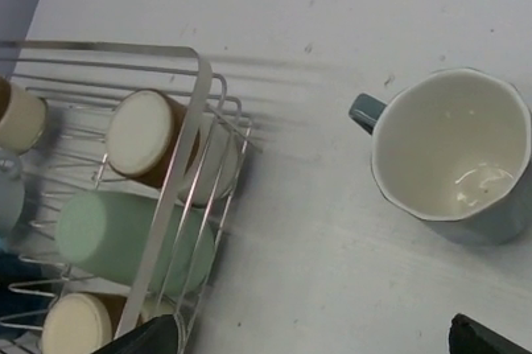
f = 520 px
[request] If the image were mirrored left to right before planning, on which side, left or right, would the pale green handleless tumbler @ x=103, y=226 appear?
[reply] right
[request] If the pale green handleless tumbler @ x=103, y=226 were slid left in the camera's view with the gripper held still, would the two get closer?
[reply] no
